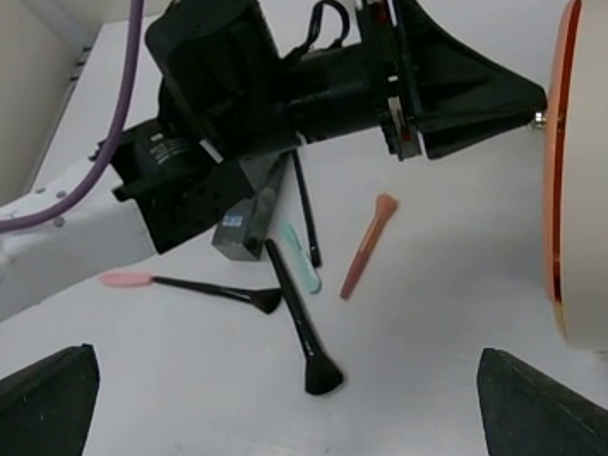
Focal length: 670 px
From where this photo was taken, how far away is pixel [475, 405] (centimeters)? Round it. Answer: Estimated at 56 cm.
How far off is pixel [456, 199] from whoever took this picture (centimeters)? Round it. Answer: About 67 cm.
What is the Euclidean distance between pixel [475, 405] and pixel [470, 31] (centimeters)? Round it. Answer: It comes to 42 cm.
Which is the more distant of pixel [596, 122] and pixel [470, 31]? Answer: I'd go with pixel [470, 31].
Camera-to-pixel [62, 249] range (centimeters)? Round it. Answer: Maybe 41 cm.
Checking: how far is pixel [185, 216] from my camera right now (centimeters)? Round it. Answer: 44 cm from the camera.
